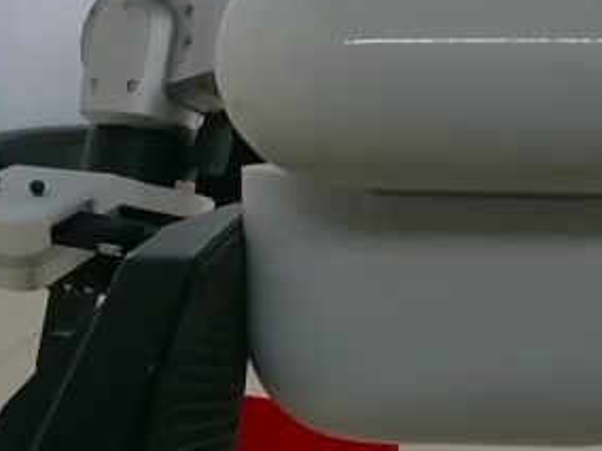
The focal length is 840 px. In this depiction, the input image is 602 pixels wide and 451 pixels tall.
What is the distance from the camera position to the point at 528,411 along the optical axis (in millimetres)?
85

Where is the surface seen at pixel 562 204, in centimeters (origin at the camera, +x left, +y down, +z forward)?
(-2.6, -0.2, 8.1)

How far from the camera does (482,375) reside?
8.5 cm

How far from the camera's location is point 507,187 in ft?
0.256

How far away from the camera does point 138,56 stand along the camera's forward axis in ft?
1.140

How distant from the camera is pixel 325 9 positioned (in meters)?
0.074

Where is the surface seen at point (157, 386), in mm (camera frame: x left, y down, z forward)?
(11, 12, 66)

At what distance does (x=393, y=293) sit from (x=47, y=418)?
0.116 feet

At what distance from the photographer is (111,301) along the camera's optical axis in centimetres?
7.5

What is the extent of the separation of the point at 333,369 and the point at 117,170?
274mm

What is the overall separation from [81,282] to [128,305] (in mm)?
247

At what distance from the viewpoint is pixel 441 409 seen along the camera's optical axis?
8.7 centimetres

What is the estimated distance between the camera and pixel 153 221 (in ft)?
1.087

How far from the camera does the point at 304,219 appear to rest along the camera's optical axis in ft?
0.284

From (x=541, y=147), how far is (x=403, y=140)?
0.49 inches

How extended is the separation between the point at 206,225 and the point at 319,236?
1.3 centimetres

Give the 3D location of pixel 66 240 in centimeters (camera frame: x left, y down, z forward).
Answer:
(7.7, 0.5, 29.1)

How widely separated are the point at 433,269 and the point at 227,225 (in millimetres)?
23
